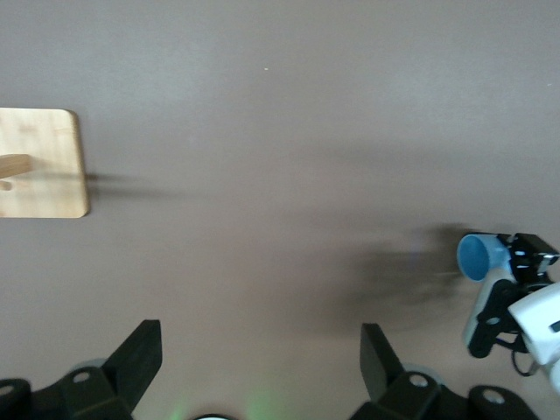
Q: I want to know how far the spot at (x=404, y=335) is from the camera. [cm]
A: 62.9
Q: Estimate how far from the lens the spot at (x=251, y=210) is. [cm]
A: 54.2
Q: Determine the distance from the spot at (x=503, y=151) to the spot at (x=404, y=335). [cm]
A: 36.2
